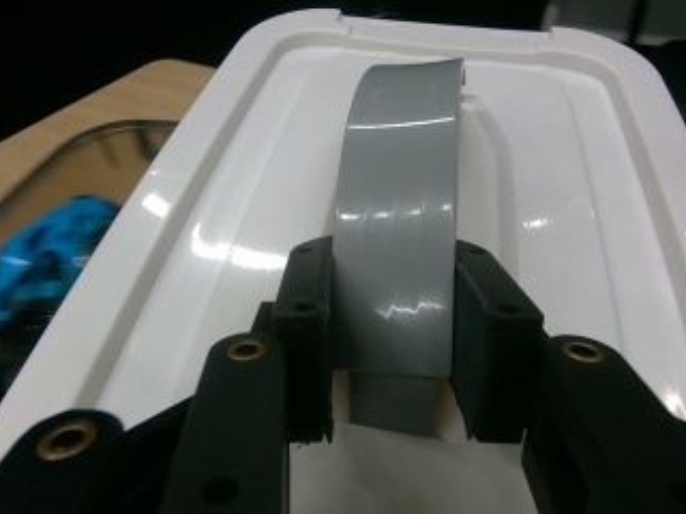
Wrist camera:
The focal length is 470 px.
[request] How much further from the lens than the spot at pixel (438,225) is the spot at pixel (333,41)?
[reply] About 0.111 m.
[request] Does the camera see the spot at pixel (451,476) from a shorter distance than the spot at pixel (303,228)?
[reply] Yes.
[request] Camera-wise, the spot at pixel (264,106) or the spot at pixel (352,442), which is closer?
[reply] The spot at pixel (352,442) is closest.
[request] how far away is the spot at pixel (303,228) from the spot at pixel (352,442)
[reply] roughly 0.058 m
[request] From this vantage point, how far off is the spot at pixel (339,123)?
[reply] I'd say 0.171 m.
